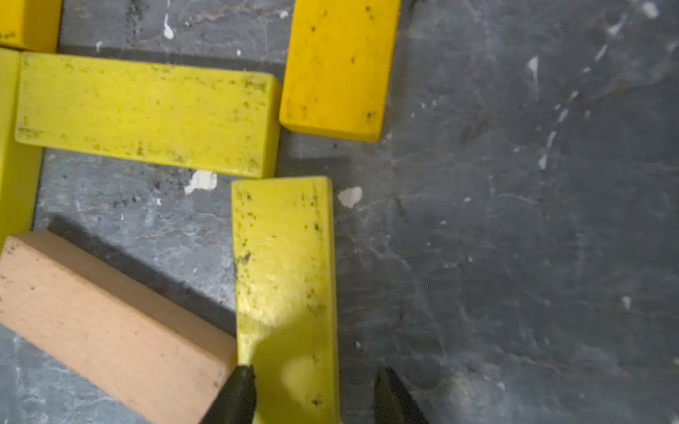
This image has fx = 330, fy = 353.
the surface at (x=89, y=296) depth (from camera) = 4.1 inches
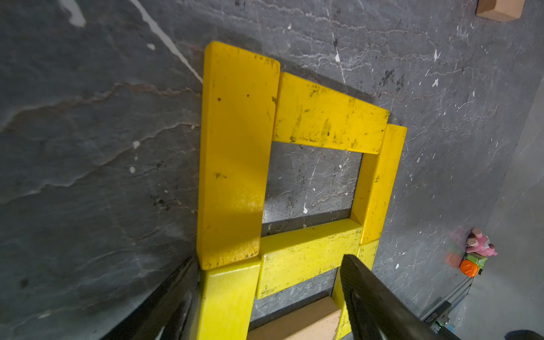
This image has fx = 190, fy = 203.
the surface at (x=274, y=188) depth (from camera) = 4.5 inches
